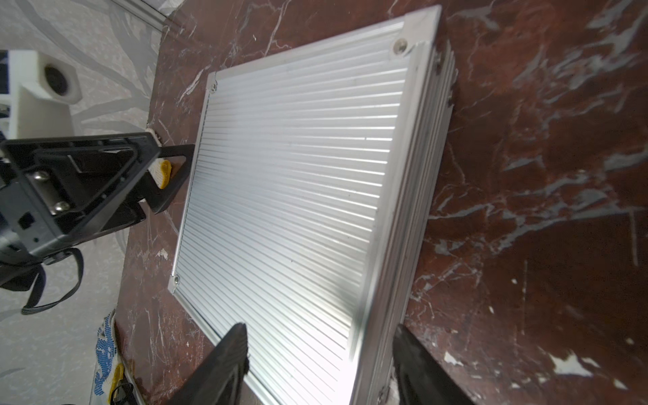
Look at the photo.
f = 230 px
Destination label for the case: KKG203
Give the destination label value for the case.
The destination label for the case is KKG203.
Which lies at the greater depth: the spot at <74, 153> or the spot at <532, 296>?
The spot at <74, 153>.
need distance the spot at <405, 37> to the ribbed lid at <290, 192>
9.2cm.
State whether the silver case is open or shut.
Shut
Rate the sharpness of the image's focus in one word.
Moderate
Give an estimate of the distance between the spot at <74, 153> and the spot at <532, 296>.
28.6cm.
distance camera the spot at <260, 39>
28.7cm.
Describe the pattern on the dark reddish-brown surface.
It has a marble-like pattern with pale, irregular veins.
